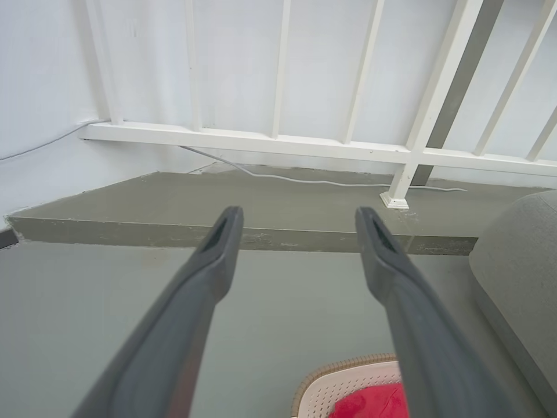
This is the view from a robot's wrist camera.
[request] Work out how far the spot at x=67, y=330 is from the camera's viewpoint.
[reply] 55.0 centimetres
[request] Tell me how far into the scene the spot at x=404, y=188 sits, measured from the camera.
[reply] 83.2 centimetres
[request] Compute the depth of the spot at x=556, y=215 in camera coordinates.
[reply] 46.7 centimetres
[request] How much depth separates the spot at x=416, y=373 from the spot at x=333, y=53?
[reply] 77.4 centimetres
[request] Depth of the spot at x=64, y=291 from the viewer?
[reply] 61.5 centimetres
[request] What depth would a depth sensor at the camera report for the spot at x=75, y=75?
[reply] 61.5 centimetres
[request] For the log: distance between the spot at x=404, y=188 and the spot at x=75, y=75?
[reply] 88.4 centimetres
